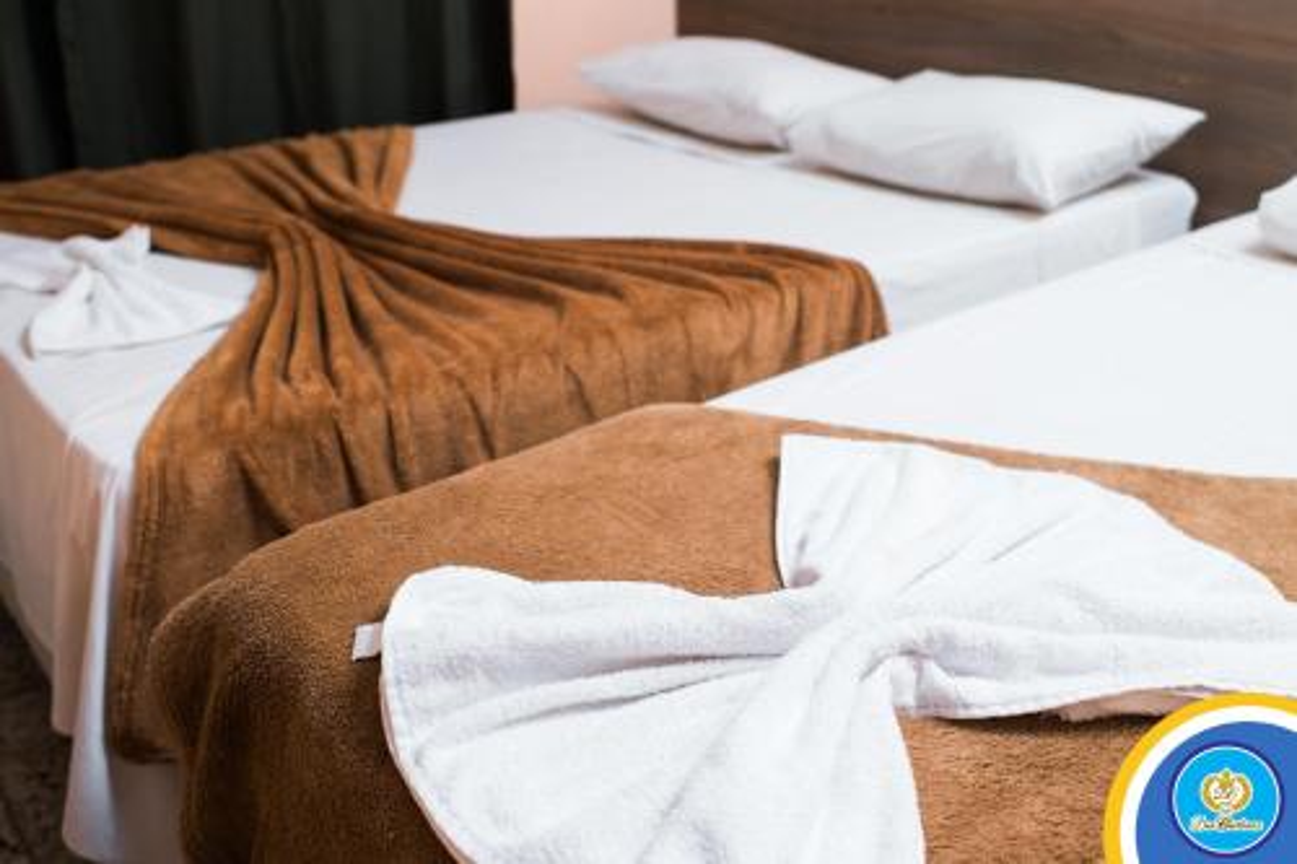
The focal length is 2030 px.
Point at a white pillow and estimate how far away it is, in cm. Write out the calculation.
Position in the image: (994, 136)
Endpoints: (792, 136), (1186, 131)
Apparent size = sqrt((1186 - 792)**2 + (136 - 131)**2) = 394 px
Physical size ~ 58.0 cm
Depth = focal length * physical size / apparent size = 2030 * 58.0 / 394 = 298.8 cm
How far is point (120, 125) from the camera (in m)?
3.726
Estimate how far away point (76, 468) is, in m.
2.218
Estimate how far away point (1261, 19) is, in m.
2.899
